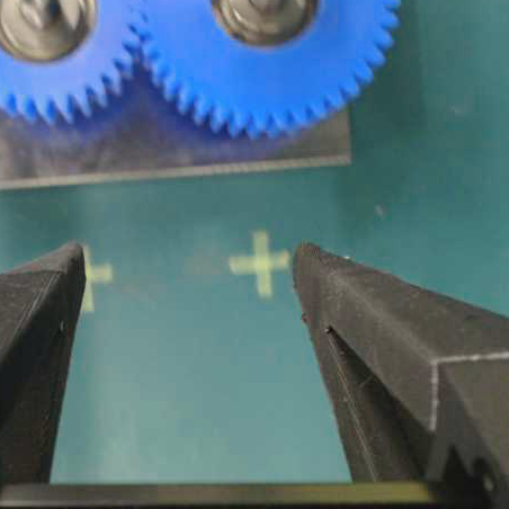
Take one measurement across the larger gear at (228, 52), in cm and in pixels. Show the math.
Real size ~ 7.5 cm
Opposite edges: (144, 52), (383, 52)
Size in pixels = 383 - 144 = 239 px
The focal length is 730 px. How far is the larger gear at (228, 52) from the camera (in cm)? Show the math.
Distance from the camera = focal length * real size / size in pixels = 730 * 7.5 / 239 = 22.9 cm
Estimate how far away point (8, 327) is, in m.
0.10
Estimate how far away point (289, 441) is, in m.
0.29
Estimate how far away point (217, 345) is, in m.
0.29
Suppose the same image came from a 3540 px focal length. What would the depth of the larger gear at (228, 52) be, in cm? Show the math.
Distance from the camera = focal length * real size / size in pixels = 3540 * 7.5 / 239 = 111.1 cm
